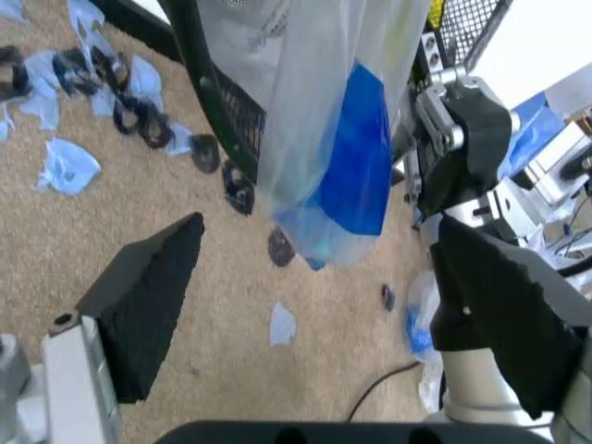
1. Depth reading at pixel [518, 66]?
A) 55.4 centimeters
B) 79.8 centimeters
A) 55.4 centimeters
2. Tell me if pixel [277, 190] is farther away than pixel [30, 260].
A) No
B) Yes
A) No
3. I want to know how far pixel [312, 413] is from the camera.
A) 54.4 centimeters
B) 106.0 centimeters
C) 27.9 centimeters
A) 54.4 centimeters
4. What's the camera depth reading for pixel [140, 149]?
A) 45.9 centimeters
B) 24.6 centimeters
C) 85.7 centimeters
A) 45.9 centimeters
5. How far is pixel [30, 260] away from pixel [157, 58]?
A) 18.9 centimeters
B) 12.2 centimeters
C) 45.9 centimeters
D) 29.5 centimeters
D) 29.5 centimeters
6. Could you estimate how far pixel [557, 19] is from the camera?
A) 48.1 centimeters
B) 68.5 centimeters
A) 48.1 centimeters
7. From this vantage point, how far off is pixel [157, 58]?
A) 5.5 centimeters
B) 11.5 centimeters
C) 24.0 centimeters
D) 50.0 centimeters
D) 50.0 centimeters
